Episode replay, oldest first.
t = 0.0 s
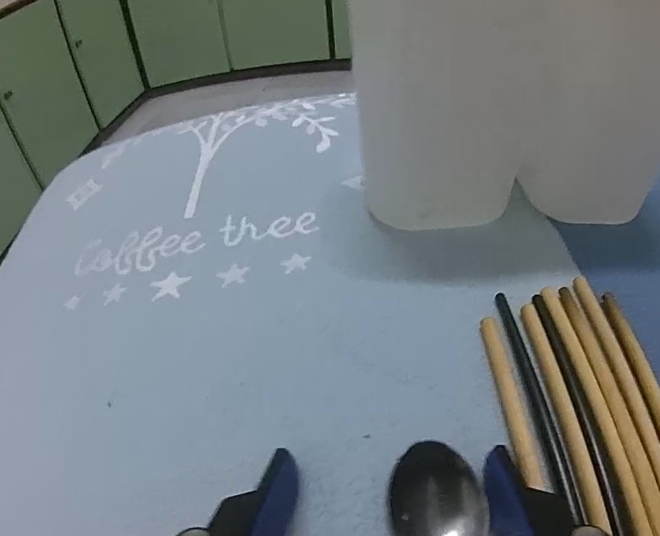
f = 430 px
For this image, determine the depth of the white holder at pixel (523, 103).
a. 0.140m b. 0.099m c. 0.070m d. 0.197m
a
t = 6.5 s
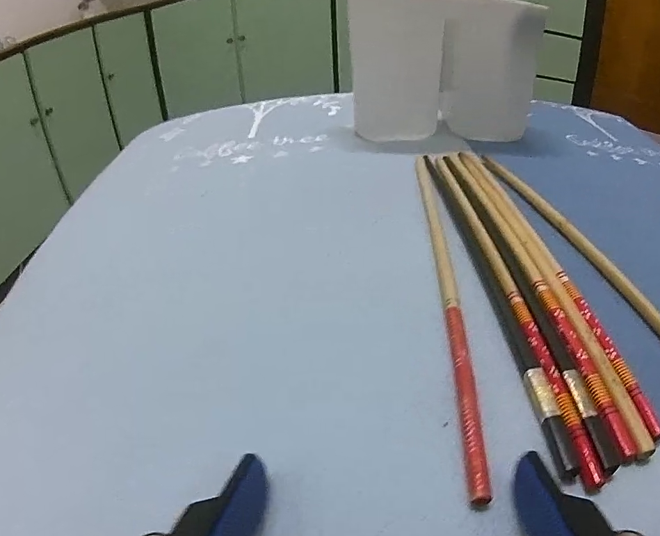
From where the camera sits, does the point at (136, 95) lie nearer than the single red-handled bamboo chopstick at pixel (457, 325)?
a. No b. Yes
a
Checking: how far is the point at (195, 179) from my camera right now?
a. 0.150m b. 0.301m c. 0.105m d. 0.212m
b
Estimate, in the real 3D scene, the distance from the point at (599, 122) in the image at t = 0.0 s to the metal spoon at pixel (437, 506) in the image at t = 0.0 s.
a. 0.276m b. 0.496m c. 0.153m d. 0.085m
c
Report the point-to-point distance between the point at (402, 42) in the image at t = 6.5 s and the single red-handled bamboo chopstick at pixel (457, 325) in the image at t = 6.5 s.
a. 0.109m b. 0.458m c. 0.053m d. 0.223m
d
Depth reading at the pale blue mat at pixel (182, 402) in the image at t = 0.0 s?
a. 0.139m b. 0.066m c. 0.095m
a
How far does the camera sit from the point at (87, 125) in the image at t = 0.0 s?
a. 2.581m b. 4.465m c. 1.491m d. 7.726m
c
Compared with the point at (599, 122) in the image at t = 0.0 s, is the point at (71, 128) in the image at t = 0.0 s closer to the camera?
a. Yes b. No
b
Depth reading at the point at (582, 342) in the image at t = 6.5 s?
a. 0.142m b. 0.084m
a
